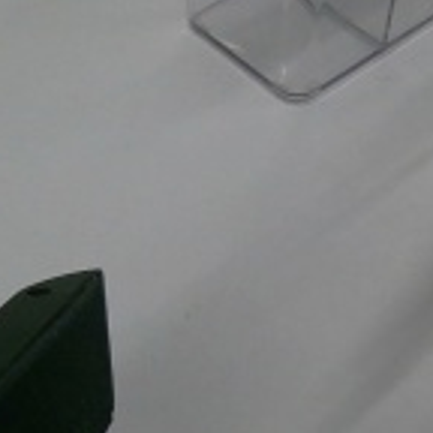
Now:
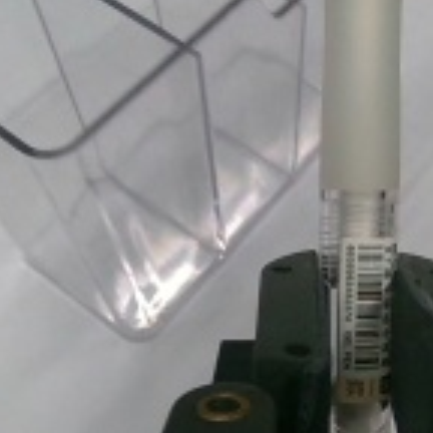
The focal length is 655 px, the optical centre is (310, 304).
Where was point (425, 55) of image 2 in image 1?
out of view
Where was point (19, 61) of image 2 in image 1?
out of view
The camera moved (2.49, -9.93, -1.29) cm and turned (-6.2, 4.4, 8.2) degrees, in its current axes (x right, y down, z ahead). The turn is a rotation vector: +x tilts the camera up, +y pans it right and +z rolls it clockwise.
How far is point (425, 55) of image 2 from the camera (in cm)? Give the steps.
Same point in image 1: out of view, so can't triangulate
Estimated depth: about 28.1 cm
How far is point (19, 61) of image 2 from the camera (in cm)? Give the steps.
Same point in image 1: out of view, so can't triangulate
Estimated depth: about 18.4 cm
